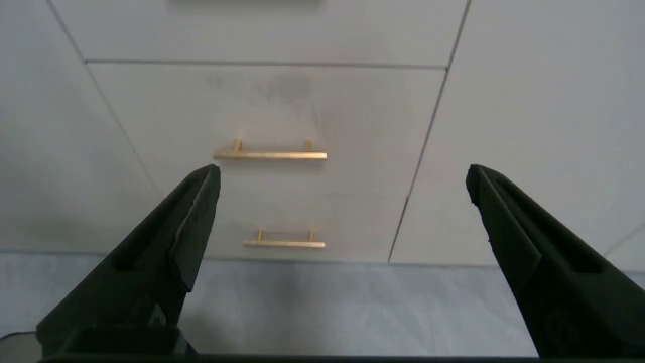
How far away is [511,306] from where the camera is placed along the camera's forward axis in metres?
0.744

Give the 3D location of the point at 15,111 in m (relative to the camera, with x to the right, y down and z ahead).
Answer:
(-0.427, -0.097, 0.457)

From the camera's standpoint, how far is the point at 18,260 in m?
0.868

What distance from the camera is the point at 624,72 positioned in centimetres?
39.1

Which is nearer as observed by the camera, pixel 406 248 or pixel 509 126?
pixel 509 126

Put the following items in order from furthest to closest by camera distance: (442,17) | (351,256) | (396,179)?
(351,256), (396,179), (442,17)

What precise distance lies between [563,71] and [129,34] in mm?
514

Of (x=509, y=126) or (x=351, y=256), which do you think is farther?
(x=351, y=256)

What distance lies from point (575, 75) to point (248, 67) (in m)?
0.401

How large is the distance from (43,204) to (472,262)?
899 millimetres

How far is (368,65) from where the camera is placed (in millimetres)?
402

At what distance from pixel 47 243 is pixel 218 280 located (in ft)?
1.366

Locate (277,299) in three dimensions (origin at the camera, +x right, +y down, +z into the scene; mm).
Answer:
(-100, 279, 768)

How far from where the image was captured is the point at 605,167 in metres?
0.512

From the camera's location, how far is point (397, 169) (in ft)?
1.745

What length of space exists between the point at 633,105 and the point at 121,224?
2.938 ft

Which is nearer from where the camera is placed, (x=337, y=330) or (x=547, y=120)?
(x=547, y=120)

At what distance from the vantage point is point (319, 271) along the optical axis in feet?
2.652

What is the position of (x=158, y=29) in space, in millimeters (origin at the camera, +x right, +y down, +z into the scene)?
(-181, -169, 365)

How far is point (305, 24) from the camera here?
36.3 cm

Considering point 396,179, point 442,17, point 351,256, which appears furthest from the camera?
point 351,256

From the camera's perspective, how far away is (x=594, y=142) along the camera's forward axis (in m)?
0.477

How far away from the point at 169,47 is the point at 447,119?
366 mm
